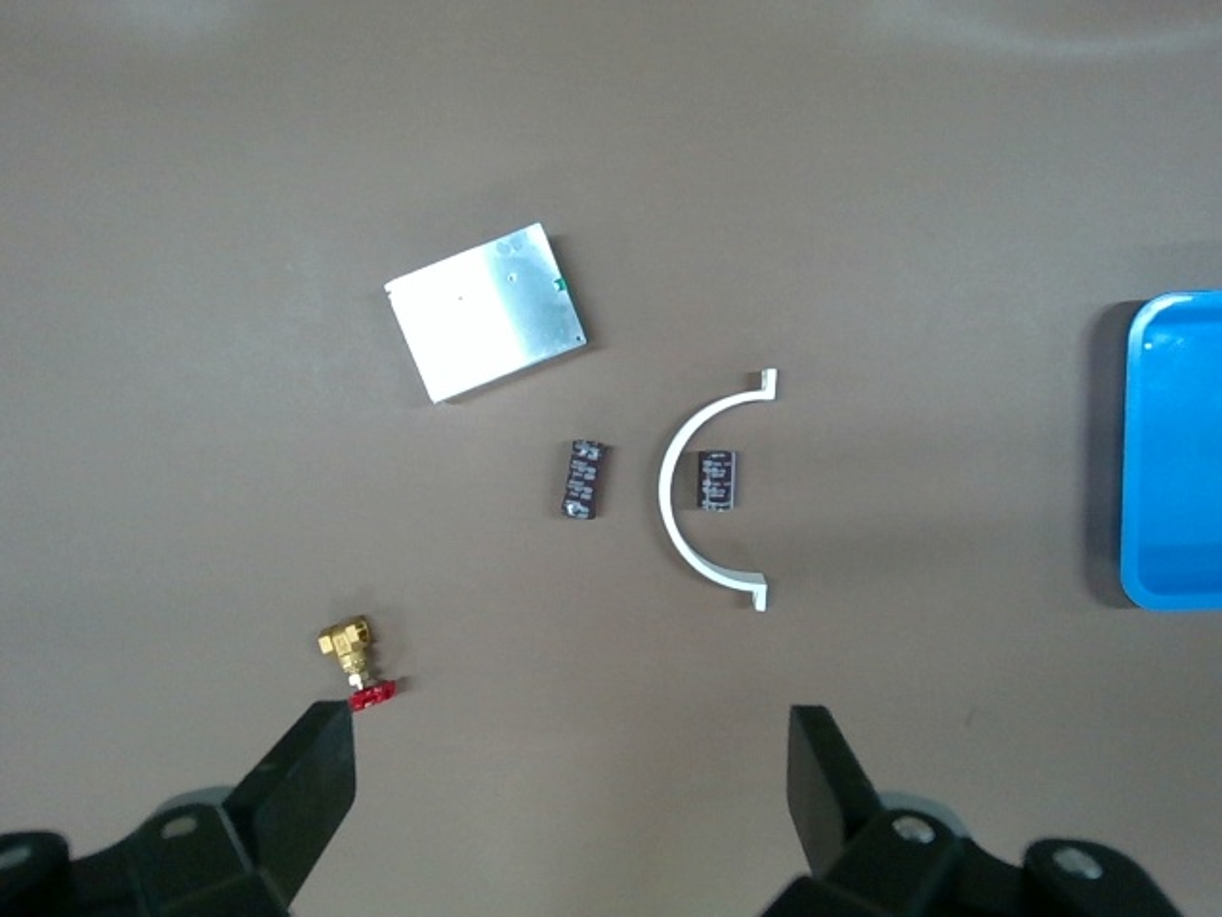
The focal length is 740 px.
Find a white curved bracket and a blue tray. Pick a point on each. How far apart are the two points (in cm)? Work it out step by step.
White curved bracket: pixel (745, 581), depth ≈ 61.7 cm
Blue tray: pixel (1173, 392), depth ≈ 62.6 cm
Gap in the image plane ≈ 40.1 cm
Depth gap = 62.6 − 61.7 = 0.9 cm
Total distance = √(gap in the image plane² + depth gap²) = √(40.1² + 0.9²) = 40.1 cm
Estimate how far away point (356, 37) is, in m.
0.58
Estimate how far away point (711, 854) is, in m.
0.66
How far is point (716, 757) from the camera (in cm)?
65.5
